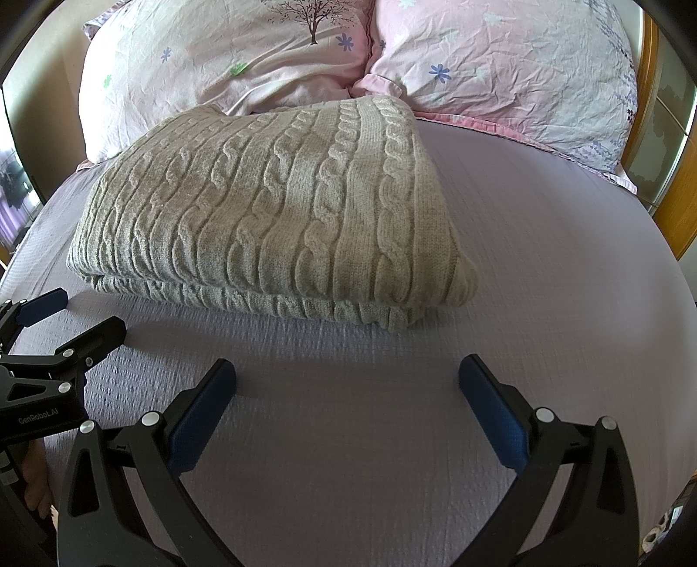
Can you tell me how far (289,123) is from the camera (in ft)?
0.432

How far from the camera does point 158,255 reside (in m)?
0.089

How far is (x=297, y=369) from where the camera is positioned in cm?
11.2

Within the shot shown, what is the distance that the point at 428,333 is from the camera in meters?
0.120

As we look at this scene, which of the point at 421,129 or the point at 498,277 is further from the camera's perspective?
the point at 421,129

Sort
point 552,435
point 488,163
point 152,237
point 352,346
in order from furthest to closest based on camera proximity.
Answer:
point 488,163
point 352,346
point 152,237
point 552,435

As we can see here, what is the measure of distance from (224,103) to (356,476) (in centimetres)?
37.1

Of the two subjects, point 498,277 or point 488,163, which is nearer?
point 498,277

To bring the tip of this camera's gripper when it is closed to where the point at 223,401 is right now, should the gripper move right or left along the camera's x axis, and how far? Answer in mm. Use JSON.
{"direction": "left", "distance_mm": 50}

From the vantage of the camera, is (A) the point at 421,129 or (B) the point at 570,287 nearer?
(B) the point at 570,287

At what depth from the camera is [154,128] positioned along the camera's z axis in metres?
0.137

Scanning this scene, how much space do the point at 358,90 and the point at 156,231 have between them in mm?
289

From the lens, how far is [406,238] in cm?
8.6

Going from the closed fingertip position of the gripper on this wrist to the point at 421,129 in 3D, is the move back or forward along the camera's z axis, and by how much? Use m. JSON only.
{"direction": "forward", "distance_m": 0.128}

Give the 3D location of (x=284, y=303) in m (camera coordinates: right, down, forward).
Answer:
(-0.027, 0.008, 0.114)

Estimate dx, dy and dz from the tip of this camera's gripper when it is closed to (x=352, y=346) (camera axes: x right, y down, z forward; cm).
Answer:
(0.1, -0.9, -1.1)

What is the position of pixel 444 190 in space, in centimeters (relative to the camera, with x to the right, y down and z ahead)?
(7.4, -7.2, 18.5)

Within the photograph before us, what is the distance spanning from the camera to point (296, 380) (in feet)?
0.356

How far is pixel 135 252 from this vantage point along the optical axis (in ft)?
0.292

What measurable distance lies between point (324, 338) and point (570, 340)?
0.139 metres

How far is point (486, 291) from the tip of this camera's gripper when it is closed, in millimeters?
83

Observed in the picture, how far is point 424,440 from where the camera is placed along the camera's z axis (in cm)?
9.2

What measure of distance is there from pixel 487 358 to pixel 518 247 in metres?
0.087

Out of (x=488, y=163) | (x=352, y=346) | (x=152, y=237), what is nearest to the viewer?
(x=152, y=237)

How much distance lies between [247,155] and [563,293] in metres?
0.200

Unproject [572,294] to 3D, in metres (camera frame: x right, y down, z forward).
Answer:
(0.148, 0.006, 0.130)

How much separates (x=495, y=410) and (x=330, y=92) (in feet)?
1.075
